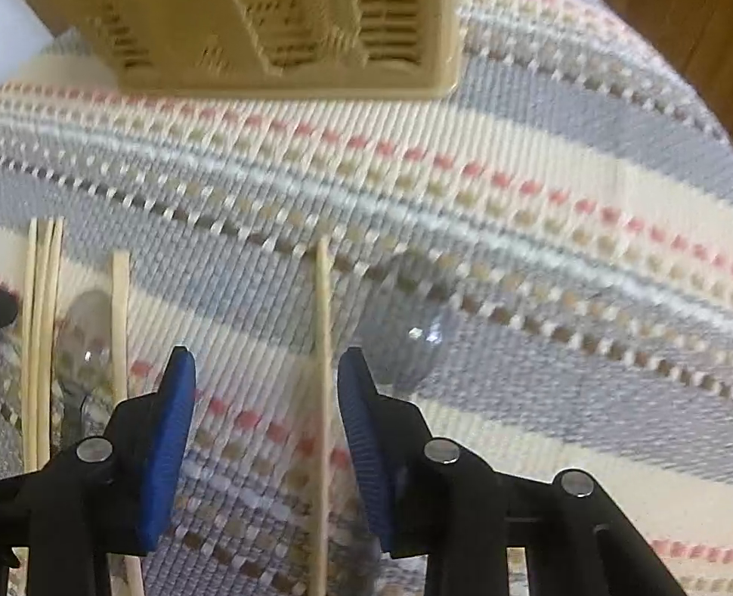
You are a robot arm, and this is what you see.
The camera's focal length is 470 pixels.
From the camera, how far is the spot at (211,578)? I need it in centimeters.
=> The spot at (211,578) sits about 15.4 cm away.
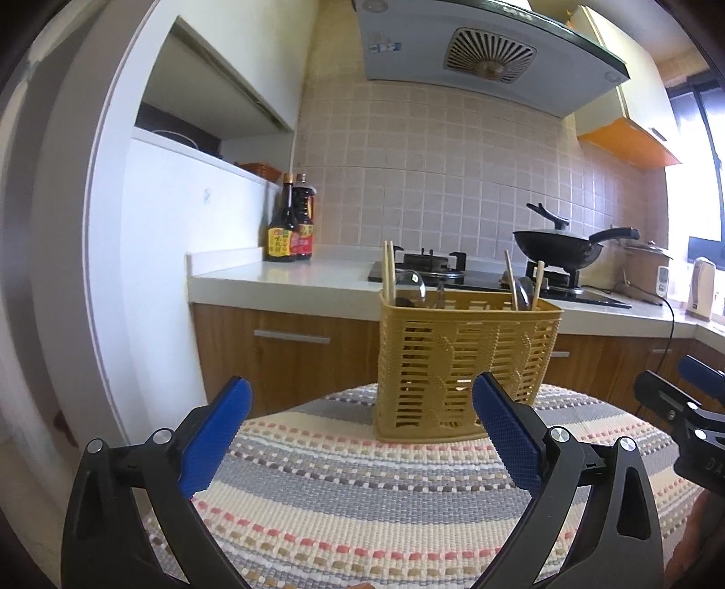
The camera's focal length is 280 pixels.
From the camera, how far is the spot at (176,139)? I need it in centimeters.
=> The spot at (176,139) sits about 66.9 cm away.
